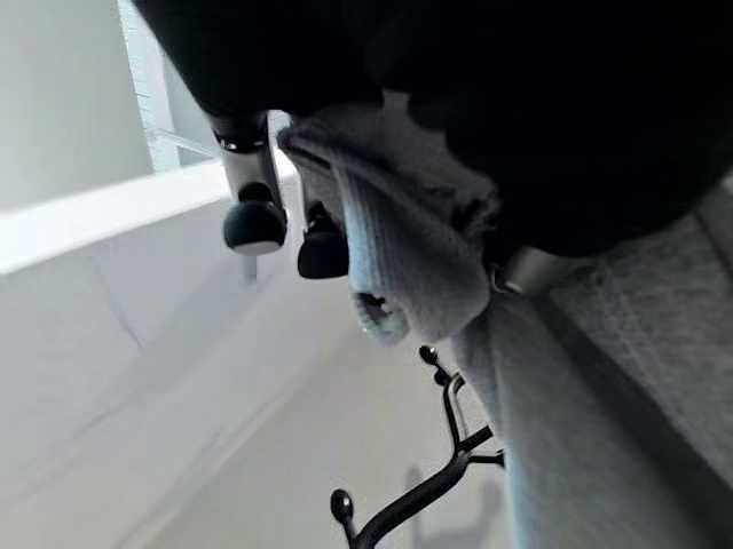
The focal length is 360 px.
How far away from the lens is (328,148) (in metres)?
0.081

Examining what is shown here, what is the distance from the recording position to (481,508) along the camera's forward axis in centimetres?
68.7

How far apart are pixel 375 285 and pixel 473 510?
75.2cm

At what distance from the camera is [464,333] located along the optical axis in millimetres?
107

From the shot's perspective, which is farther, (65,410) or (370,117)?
(65,410)

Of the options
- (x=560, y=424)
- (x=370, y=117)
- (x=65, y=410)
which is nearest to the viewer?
(x=370, y=117)

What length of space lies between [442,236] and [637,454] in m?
0.076

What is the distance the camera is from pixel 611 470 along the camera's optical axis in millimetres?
92

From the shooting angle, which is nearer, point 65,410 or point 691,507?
point 691,507

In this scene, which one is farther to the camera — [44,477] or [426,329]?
[44,477]

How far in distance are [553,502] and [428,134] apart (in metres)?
0.098

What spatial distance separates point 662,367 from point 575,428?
0.027m

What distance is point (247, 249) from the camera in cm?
11.1

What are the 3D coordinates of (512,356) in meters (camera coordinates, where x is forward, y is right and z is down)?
(0.107, 0.041, 0.018)

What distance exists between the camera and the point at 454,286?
8.7 cm

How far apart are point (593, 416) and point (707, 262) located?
1.85 inches

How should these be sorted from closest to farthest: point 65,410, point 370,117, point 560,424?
point 370,117 < point 560,424 < point 65,410

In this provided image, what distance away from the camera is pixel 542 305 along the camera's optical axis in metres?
0.107

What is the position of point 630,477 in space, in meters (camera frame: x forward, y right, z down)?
(0.091, 0.065, 0.046)

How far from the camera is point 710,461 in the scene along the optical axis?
90mm

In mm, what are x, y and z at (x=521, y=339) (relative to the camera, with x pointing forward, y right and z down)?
(107, 44, 13)

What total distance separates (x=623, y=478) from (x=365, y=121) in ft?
0.351

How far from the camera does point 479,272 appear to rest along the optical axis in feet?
0.293
